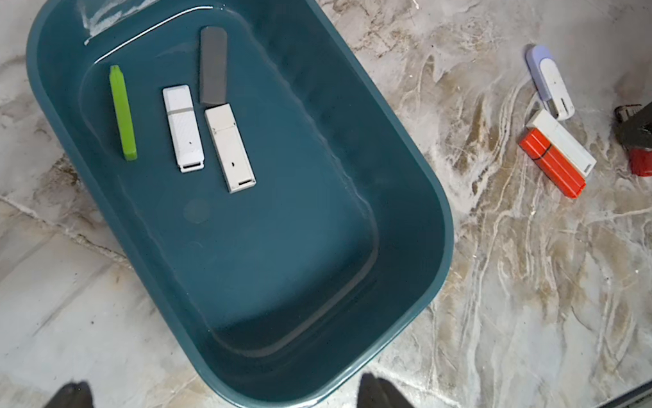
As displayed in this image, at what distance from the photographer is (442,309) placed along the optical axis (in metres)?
0.329

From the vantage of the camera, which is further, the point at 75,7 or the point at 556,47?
the point at 556,47

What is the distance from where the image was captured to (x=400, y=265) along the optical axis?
0.947 feet

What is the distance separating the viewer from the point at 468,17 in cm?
37.5

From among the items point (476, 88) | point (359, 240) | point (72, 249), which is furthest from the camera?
point (476, 88)

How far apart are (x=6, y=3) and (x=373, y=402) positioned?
0.310 metres

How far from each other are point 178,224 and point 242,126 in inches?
3.00

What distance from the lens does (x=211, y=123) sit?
276mm

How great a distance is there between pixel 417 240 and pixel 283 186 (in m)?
0.088

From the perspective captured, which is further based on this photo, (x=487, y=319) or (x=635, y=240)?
(x=635, y=240)

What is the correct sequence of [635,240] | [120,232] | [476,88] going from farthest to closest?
[635,240], [476,88], [120,232]

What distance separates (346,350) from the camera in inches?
9.56

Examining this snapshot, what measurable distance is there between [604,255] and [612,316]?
0.135 ft

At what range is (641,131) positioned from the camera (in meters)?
0.386

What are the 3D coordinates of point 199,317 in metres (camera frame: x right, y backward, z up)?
(-0.079, -0.261, -0.064)

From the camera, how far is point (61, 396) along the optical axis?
0.264ft

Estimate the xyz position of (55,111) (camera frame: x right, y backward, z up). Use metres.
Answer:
(-0.136, -0.190, 0.042)

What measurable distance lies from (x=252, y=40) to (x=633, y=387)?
13.96 inches

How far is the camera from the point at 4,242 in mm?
227

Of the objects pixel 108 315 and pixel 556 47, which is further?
pixel 556 47

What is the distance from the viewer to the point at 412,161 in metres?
0.270

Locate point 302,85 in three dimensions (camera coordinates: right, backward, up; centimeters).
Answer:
(-1.8, -29.8, 7.8)

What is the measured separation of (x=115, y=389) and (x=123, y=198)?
0.104 meters
